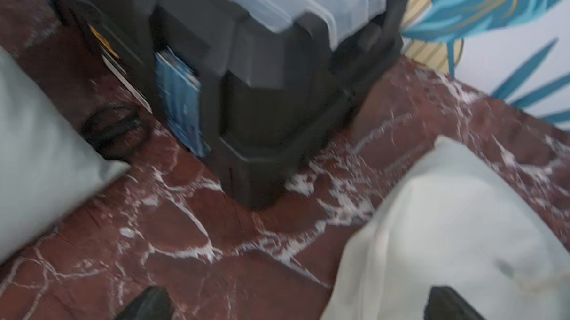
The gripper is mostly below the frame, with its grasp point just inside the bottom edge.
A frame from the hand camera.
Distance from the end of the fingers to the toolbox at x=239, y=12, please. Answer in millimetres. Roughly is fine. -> about 150 mm
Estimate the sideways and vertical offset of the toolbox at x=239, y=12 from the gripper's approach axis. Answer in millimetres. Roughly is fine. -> left by 36 mm and up by 58 mm
